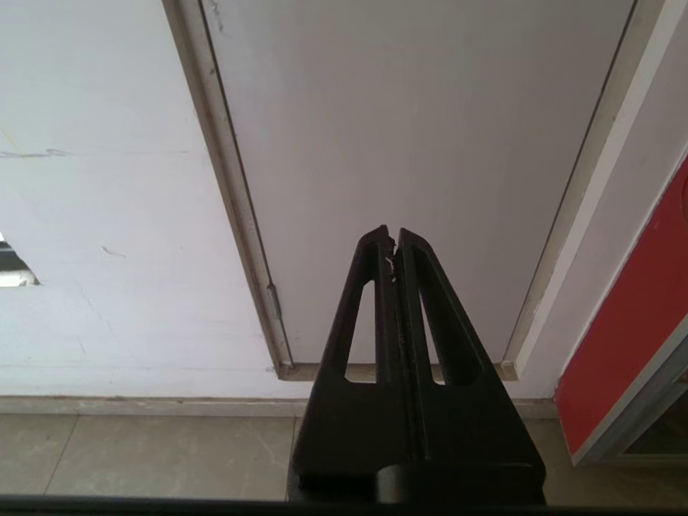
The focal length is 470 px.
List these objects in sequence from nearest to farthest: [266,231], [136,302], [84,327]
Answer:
[266,231]
[136,302]
[84,327]

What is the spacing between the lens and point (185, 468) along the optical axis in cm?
115.9

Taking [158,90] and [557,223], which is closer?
[158,90]

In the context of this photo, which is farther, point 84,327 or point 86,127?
point 84,327

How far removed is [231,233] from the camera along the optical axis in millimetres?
776

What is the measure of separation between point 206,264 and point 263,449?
1.933ft

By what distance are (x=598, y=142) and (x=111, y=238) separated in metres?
0.776

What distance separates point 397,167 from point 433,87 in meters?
0.132

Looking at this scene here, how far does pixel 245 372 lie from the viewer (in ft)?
3.602

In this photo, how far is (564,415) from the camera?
1017 millimetres

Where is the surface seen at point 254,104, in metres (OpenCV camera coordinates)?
(-0.123, -0.209, 0.641)

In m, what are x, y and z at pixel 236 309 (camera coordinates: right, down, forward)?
(-0.211, 0.100, 0.923)

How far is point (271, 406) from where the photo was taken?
47.28 inches

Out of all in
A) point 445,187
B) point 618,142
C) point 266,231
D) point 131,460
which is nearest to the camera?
point 618,142

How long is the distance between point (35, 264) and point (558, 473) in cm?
120.2

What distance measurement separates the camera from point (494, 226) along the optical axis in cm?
78.0

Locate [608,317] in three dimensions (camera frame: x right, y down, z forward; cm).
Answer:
(47.1, 10.5, 82.1)

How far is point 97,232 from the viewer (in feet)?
2.575

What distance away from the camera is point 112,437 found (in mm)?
1224

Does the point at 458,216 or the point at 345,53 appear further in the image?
the point at 458,216

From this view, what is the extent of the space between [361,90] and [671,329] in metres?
0.546

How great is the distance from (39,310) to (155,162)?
0.507 metres

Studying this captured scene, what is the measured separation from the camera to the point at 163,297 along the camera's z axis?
0.904 m
